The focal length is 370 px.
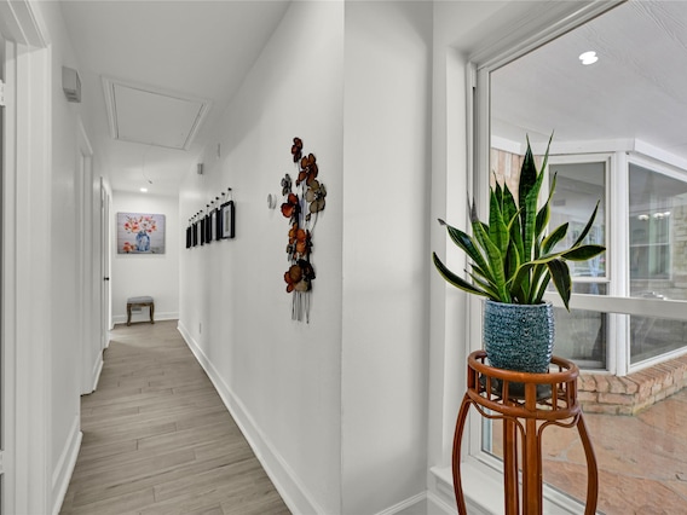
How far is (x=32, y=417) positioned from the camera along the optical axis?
1.50m

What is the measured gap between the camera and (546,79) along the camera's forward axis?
4.41ft

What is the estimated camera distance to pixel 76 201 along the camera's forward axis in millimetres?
2466

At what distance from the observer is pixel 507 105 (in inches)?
57.9

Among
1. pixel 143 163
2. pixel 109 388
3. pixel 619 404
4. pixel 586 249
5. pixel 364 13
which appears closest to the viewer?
pixel 586 249

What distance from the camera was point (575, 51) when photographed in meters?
1.23

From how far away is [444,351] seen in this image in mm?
1487

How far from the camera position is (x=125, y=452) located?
2246 millimetres

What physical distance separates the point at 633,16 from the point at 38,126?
6.95ft

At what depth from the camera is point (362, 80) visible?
4.54 ft

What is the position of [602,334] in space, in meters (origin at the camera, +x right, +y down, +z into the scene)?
(0.84, 0.25, 1.18)

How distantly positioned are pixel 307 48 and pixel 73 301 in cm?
191

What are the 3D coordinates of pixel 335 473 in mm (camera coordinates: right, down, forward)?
(-28, 812, 1397)

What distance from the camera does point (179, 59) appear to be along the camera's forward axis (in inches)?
91.1

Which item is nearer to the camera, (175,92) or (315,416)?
(315,416)

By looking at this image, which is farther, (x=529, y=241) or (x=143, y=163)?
(x=143, y=163)

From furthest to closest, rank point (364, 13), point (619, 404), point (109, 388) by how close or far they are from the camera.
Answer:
point (109, 388) → point (364, 13) → point (619, 404)

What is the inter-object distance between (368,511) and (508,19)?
1.87 meters

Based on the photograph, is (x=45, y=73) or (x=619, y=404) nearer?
(x=619, y=404)

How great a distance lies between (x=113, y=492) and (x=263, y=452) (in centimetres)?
73

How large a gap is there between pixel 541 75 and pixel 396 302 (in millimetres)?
1011

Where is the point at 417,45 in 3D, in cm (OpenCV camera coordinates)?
(31, -87, 151)

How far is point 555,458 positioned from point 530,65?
1.45m
